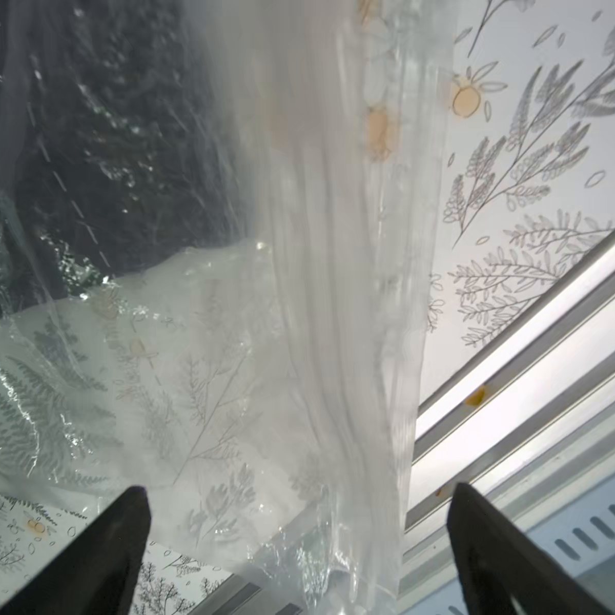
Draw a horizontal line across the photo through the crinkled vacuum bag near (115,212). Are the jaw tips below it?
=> Yes
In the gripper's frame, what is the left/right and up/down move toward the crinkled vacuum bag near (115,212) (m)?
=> Left 0.090 m, then up 0.048 m
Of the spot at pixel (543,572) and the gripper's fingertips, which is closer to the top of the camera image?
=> The gripper's fingertips
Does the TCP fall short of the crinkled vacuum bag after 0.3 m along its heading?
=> No
